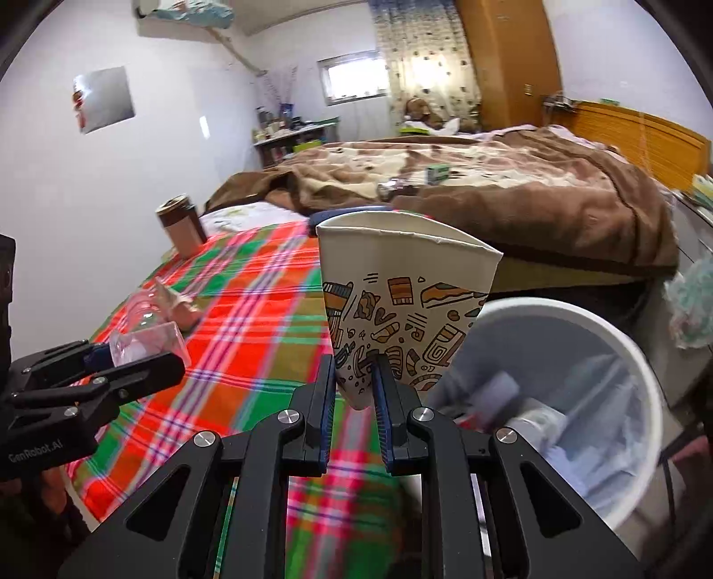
* **closer: the surface at column 247, row 218 or the paper cup at column 401, row 311:** the paper cup at column 401, row 311
* **the surface at column 436, row 119 distance from lens:** 208 centimetres
* **the plaid cloth at column 267, row 311 camera range:** 32 centimetres
* **the surface at column 519, row 286/the plastic cup at column 147, row 345 closer to camera:** the plastic cup at column 147, row 345
* **the plaid cloth at column 267, row 311 / the plastic cup at column 147, row 345 distance:** 20 centimetres
* **the surface at column 234, row 310 depth (from camera):** 33 centimetres
